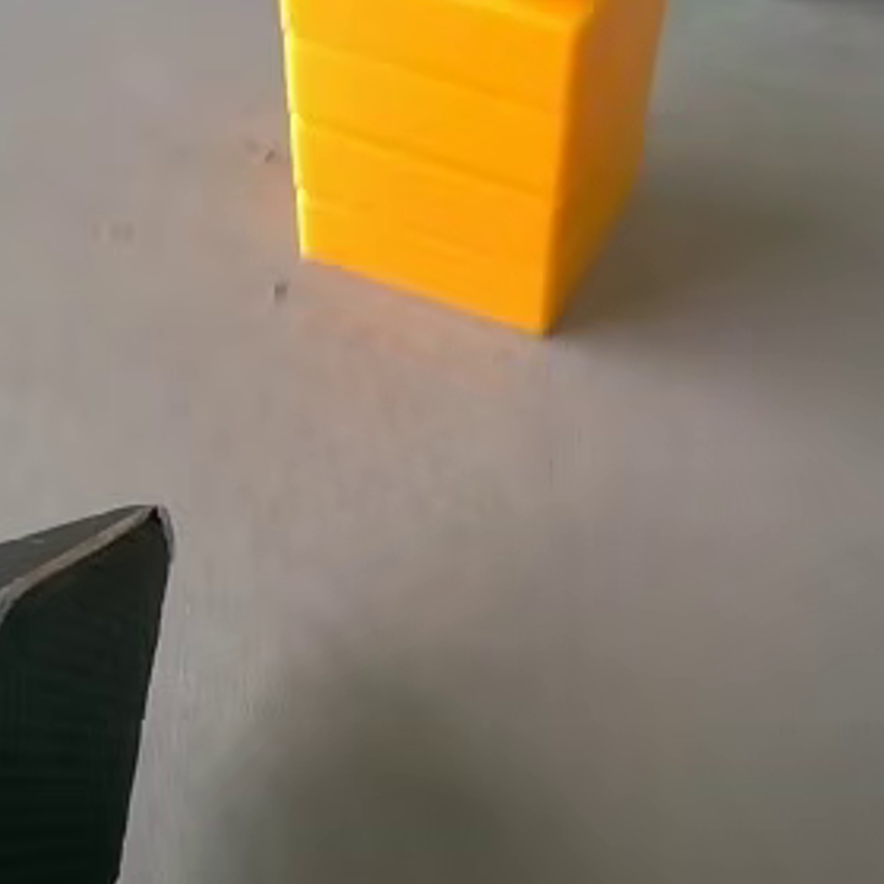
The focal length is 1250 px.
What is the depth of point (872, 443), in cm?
13.0
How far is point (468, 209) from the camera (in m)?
0.135
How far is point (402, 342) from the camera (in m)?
0.141
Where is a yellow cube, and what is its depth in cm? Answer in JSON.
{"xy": [475, 89], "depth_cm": 12.5}
